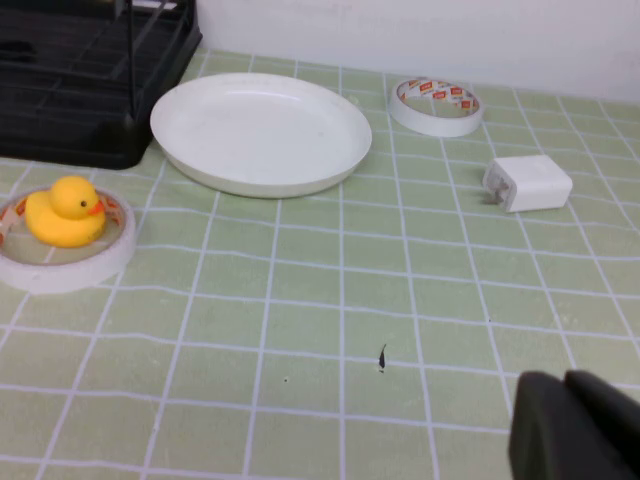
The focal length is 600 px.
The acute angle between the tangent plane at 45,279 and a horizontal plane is 73 degrees.
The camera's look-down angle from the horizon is 39 degrees.
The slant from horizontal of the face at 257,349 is 0 degrees.
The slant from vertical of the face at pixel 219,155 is 90 degrees.
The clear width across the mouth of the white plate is 17.8 cm.
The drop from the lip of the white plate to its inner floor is 1.5 cm.
